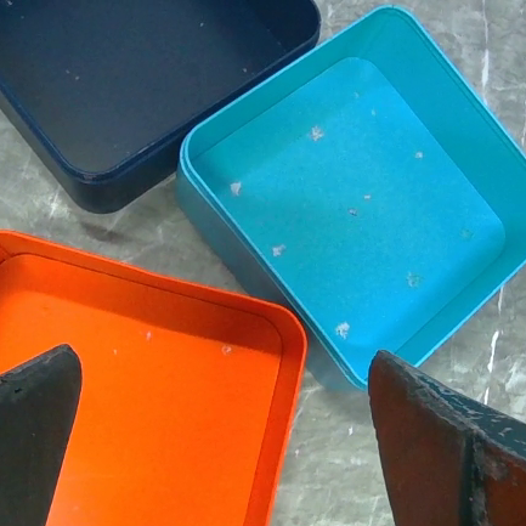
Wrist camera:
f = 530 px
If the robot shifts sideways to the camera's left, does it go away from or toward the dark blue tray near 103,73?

Toward

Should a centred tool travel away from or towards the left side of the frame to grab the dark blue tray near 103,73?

Towards

